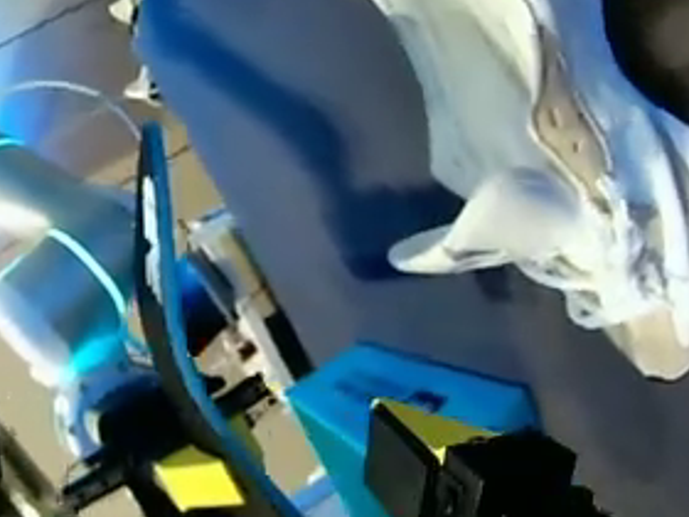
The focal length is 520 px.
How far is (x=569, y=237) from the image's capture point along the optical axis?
7.62 inches

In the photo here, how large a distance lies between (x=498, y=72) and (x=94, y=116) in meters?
2.092

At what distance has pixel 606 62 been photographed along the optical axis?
196 mm

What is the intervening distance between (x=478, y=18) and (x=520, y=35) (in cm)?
2.5

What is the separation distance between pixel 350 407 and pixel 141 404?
0.371 meters

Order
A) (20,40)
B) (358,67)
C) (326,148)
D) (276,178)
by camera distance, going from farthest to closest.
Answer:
1. (20,40)
2. (276,178)
3. (326,148)
4. (358,67)

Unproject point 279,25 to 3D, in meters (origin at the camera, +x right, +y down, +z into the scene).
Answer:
(-0.056, -0.234, 0.487)

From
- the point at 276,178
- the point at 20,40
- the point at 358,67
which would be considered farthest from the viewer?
the point at 20,40

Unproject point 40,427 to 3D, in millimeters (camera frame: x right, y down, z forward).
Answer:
(-1431, 881, 2156)

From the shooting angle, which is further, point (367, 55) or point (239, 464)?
point (367, 55)

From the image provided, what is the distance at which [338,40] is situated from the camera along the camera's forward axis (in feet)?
1.403

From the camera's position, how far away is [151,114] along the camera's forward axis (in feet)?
6.824

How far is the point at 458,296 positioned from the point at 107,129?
6.418 ft

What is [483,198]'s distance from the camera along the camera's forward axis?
169 millimetres

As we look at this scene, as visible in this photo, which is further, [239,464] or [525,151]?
[525,151]

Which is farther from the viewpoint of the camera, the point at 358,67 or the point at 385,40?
the point at 358,67

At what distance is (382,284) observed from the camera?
625 mm

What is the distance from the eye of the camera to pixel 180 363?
165 millimetres

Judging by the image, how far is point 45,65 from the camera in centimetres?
178.7

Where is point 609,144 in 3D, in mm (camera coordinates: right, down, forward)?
(108, -40, 185)

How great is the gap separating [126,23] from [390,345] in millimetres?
1848

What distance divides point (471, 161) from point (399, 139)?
0.678 ft

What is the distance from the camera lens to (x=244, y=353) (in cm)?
187.2
